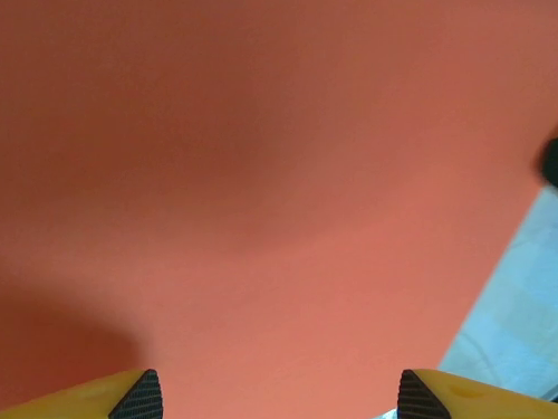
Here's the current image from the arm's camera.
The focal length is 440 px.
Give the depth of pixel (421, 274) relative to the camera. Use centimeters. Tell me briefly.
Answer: The camera is separated from pixel (421, 274) by 14.4 centimeters.
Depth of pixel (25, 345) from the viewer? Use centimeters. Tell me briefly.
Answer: The range from the camera to pixel (25, 345) is 7.6 centimeters.
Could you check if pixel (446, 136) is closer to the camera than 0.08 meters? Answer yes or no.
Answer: No.
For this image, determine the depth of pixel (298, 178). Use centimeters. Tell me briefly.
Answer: In this image, the depth of pixel (298, 178) is roughly 9.2 centimeters.
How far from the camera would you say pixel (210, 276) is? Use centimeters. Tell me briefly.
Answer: From the lens, pixel (210, 276) is about 9.2 centimeters away.
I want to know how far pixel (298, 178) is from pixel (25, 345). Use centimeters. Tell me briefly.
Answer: A straight line from pixel (298, 178) to pixel (25, 345) would be 6.0 centimeters long.
